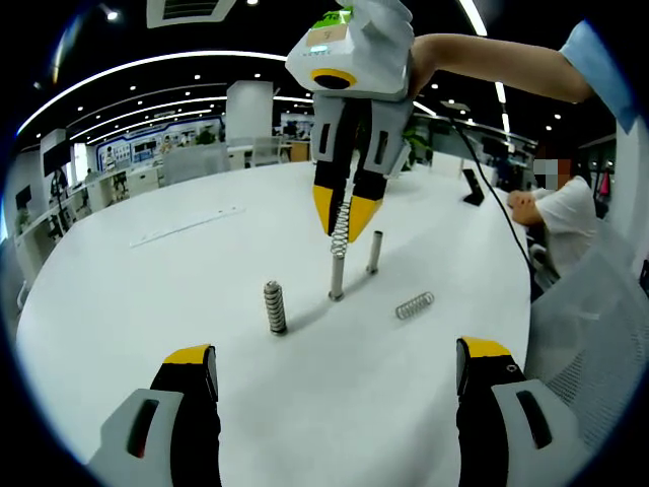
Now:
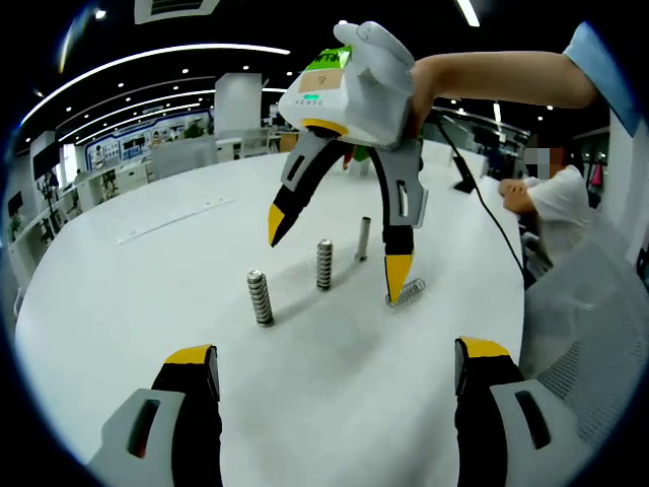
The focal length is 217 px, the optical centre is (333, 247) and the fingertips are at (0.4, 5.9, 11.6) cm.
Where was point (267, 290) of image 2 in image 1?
[282, 301]
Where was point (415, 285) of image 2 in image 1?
[424, 298]
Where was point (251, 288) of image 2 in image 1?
[267, 298]
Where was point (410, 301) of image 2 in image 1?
[419, 314]
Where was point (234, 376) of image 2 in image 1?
[245, 383]
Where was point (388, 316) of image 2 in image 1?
[397, 327]
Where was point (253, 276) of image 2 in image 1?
[269, 287]
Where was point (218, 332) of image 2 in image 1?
[230, 339]
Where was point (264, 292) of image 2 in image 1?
[279, 303]
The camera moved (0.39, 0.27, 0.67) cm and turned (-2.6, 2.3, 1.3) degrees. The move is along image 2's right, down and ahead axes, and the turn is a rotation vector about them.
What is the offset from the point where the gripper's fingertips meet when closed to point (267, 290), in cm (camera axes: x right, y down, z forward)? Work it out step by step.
Same point in image 1: (282, 301)
Lens distortion: small
Corrected for the turn = (282, 301) rotated by (2.6, -2.3, -1.3) degrees = (274, 292)
Shift in x = 274 - 267 = 7 px, too small to triangulate
Estimated depth ≈ 17.4 cm
Right of the camera ≈ -5.6 cm
Down from the camera ≈ 3.7 cm
Offset = (right, down, depth) - fingertips = (-5.6, 3.7, 17.4) - (0.4, 5.9, 11.6) = (-6.0, -2.2, 5.8) cm
Is that point where the fingertips would close? no
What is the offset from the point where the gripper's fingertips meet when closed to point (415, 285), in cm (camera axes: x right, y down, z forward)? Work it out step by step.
Same point in image 1: (424, 298)
Lens distortion: small
Corrected for the turn = (424, 298) rotated by (2.6, -2.3, -1.3) degrees = (414, 285)
Shift in x = 414 - 415 = -1 px, too small to triangulate
Estimated depth ≈ 23.3 cm
Right of the camera ≈ 9.3 cm
Down from the camera ≈ 4.4 cm
Offset = (right, down, depth) - fingertips = (9.3, 4.4, 23.3) - (0.4, 5.9, 11.6) = (8.9, -1.5, 11.7) cm
Is that point where the fingertips would close? no
